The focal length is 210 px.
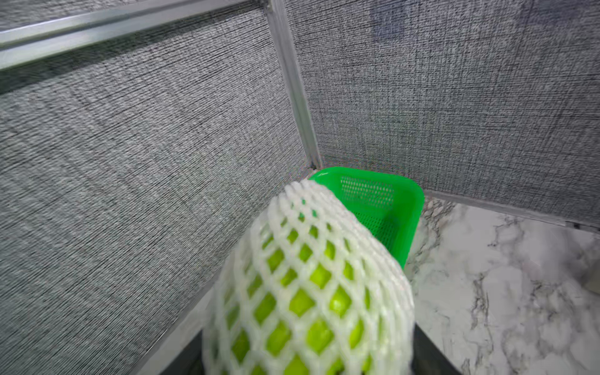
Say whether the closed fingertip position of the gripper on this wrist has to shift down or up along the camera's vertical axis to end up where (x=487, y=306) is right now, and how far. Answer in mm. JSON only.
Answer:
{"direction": "down", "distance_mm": 124}

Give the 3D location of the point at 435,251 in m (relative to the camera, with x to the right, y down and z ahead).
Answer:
(0.257, 0.114, 0.420)

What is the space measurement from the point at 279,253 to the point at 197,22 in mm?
514

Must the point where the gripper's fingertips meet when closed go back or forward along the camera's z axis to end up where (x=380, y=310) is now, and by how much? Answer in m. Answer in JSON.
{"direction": "back", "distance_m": 0.036}

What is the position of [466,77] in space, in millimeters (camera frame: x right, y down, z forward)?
(307, -205, 403)

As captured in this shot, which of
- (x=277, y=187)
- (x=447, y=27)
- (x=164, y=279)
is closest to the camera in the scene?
(x=447, y=27)

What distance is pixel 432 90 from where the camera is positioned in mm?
445

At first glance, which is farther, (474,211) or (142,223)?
(474,211)

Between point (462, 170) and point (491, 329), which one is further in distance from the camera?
point (462, 170)

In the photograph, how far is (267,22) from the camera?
0.524m

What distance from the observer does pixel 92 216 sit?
34.7 cm

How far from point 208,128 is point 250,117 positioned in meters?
0.116

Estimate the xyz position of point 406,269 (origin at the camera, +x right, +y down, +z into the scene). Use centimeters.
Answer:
(19.3, 14.4, 40.9)

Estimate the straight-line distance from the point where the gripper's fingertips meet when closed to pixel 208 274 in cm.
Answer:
52.7

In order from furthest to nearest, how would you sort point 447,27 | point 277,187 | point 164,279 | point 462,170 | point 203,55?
point 277,187
point 462,170
point 164,279
point 203,55
point 447,27

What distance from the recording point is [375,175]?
0.475 meters

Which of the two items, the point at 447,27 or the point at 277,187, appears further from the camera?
the point at 277,187

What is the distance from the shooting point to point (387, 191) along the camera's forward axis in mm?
473

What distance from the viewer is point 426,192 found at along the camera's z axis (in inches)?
22.22

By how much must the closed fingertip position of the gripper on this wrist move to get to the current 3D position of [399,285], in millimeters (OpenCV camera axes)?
(29, -22, -29)

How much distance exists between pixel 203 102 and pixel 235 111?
77 millimetres

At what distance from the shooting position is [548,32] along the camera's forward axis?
12.48 inches

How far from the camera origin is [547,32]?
1.043ft

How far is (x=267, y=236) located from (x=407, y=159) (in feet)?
1.928

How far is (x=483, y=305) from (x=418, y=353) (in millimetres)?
395

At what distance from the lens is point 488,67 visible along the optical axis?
0.377 meters

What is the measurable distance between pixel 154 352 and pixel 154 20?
56.8 centimetres
